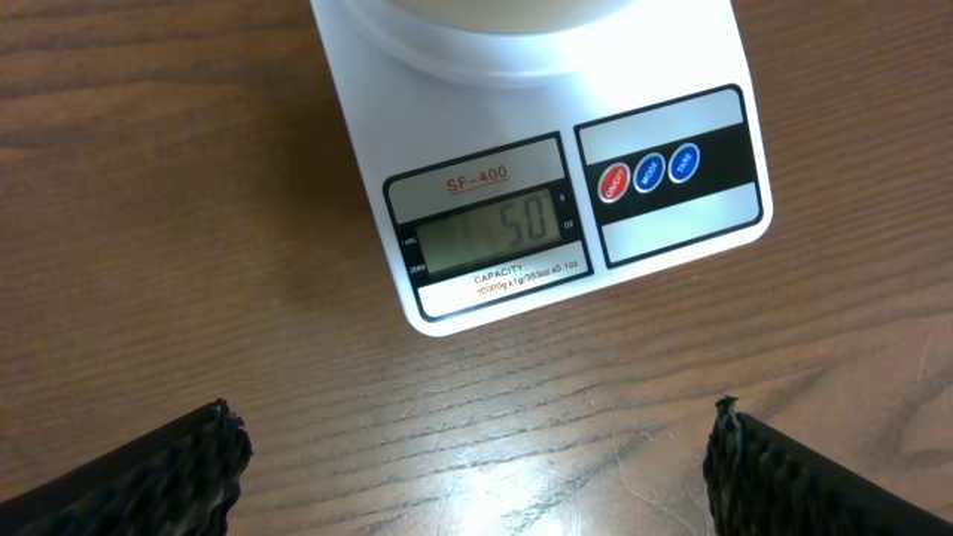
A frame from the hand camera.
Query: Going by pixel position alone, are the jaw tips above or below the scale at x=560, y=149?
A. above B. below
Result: B
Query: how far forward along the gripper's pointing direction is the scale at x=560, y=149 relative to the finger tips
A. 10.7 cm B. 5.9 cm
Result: A
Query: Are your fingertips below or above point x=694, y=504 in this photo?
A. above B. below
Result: A
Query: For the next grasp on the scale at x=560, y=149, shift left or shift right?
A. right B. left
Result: A
